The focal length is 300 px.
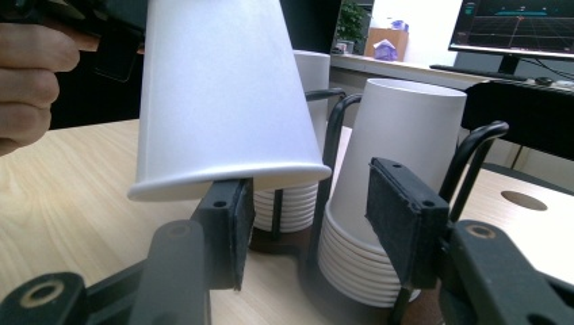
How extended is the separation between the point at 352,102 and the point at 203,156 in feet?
0.422

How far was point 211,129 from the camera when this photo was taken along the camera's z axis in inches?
3.35

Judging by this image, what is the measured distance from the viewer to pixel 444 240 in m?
0.066

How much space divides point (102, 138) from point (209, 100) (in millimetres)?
396

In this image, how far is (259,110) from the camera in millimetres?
90

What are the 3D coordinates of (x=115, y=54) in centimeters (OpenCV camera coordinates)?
(-10.2, -6.4, 17.5)

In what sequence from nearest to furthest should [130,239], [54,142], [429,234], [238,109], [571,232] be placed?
[429,234], [238,109], [130,239], [571,232], [54,142]

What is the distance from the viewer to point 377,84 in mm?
160

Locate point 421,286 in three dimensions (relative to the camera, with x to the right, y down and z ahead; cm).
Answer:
(3.3, 3.0, 7.1)

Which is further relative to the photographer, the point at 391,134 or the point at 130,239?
the point at 130,239

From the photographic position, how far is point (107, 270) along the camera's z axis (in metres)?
0.202

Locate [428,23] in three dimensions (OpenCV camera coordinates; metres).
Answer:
(1.376, -1.341, 2.832)

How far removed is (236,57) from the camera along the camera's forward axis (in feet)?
0.308

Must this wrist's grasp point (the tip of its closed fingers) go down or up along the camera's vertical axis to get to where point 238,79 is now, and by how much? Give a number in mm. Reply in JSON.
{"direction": "up", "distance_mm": 32}

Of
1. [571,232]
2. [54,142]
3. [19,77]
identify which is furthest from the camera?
[54,142]

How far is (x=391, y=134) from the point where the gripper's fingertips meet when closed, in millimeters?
66

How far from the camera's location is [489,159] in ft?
4.457

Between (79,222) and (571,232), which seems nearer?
(79,222)

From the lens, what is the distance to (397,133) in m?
0.152

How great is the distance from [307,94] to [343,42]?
2233mm

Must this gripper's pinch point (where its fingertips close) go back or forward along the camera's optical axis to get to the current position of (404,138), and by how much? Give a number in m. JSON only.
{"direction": "forward", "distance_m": 0.039}

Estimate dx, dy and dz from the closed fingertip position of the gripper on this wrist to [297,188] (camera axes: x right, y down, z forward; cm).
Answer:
(-0.1, 1.4, 11.7)

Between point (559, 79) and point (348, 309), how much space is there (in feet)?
6.038

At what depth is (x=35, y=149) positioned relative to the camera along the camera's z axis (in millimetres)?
354

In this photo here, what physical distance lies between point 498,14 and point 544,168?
787 millimetres

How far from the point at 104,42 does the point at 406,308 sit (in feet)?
0.765

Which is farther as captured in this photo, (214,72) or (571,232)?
(571,232)
